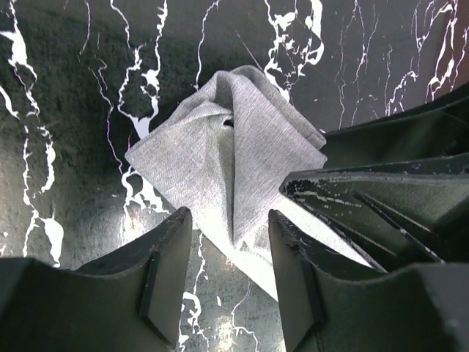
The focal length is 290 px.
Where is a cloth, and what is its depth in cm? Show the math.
Position in the image: (220, 158)
Edges: (207, 238), (317, 132)
Apparent span = sqrt((317 - 207)^2 + (238 - 132)^2) = 153 px
Real span ≈ 10.0 cm
Distance = focal length * real span / apparent span = 290 * 10.0 / 153 = 19.0 cm
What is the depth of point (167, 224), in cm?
11.5
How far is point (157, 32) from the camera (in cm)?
16.8
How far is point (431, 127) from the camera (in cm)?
14.5
